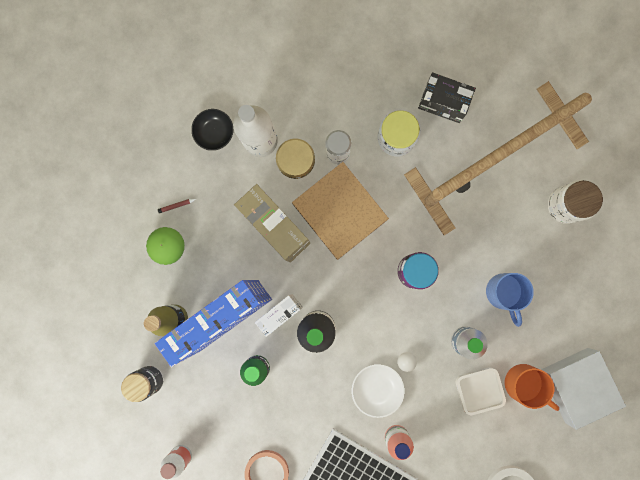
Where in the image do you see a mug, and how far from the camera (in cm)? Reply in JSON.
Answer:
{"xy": [510, 294], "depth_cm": 181.1}

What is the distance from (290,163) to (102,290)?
499 millimetres

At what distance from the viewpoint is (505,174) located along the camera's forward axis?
182.8 centimetres

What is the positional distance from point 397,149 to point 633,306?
0.62 meters

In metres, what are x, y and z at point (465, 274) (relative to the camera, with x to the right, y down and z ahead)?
(0.318, 0.075, 1.819)

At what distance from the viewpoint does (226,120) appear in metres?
1.83

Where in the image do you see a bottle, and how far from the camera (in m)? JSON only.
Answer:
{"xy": [175, 462], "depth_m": 1.687}

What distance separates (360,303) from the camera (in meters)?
1.82

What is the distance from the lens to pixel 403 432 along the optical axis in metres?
1.72

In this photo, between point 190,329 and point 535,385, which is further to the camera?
point 535,385

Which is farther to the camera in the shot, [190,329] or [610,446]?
[610,446]

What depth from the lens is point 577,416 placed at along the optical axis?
5.634ft

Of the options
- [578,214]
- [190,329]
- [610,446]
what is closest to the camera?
[190,329]

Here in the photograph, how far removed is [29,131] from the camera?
1849 millimetres

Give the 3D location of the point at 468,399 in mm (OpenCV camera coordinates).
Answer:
(321, 345, 1803)

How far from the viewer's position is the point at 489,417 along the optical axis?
5.915ft

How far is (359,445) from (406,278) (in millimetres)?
388

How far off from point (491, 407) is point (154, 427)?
73.0 centimetres

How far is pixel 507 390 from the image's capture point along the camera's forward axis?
178.7 cm
